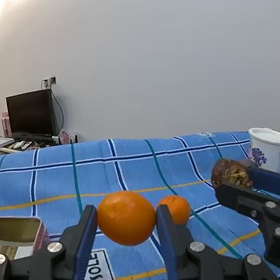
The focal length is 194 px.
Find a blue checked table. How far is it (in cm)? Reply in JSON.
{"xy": [56, 173], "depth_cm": 33.0}
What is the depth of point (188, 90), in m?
1.17
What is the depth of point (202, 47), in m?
1.02
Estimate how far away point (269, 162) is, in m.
0.30
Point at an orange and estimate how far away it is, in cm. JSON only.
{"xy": [126, 218], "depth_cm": 11.2}
